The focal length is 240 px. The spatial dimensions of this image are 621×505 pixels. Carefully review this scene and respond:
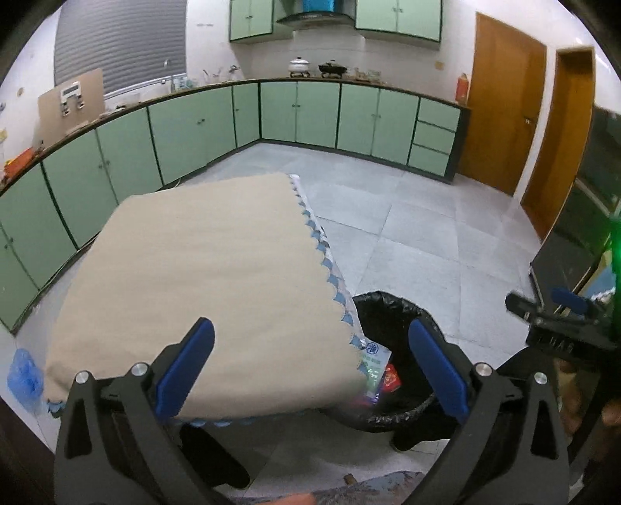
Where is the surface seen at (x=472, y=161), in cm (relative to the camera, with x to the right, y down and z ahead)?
(184.7, -107.6, 213.6)

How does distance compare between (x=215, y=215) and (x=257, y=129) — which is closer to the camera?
(x=215, y=215)

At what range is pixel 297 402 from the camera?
0.824ft

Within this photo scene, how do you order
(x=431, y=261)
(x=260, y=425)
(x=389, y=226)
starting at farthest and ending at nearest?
(x=389, y=226) → (x=431, y=261) → (x=260, y=425)

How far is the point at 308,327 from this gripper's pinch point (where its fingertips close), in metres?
0.19

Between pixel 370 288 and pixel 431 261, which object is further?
pixel 431 261

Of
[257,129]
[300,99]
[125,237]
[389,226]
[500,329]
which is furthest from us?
[257,129]

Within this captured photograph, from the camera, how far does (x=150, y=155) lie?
1.39m

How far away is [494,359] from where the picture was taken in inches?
28.91

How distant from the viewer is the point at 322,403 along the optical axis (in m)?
0.26

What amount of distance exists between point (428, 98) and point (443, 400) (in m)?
2.27

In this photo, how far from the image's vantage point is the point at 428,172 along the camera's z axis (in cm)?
201.3

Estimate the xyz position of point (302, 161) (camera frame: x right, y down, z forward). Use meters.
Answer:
(-0.092, -0.868, 2.120)

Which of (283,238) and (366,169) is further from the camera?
(366,169)

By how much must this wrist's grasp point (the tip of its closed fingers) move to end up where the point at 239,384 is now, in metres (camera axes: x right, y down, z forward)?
(-0.087, 0.121, 0.117)

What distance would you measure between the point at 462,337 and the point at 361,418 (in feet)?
2.35

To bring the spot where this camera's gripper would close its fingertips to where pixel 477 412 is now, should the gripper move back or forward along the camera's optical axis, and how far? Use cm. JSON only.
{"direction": "back", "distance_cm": 8.1}

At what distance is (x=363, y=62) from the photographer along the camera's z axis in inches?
77.87

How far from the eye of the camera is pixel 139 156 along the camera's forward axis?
1306 mm

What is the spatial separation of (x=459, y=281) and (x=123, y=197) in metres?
2.23

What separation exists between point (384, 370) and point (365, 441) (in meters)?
0.26

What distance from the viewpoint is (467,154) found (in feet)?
6.98

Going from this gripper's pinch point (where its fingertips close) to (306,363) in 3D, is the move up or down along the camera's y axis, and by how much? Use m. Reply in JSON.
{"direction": "down", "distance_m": 0.098}

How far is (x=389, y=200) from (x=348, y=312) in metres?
1.49

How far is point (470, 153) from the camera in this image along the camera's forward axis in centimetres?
210.2

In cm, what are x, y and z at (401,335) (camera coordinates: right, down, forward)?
(25.6, 23.1, 62.3)

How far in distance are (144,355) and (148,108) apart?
5.880 feet
